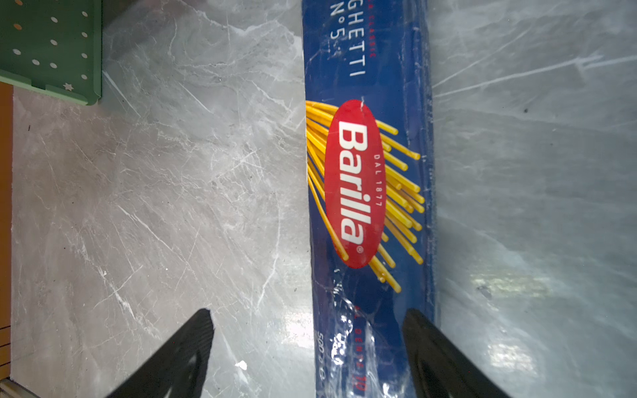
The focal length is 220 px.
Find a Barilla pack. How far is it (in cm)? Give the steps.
Pixel: (368, 172)
Endpoints: (309, 200), (433, 196)
Size in the image = √((433 - 309)² + (200 - 196)²) = 124 px
Actual size ≈ 6.6 cm
Distance from the camera = focal length × actual size / size in the image = 220 × 6.6 / 124 = 11.7 cm
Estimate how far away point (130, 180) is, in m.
0.287
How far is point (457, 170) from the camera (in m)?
0.134
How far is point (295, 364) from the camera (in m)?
0.176
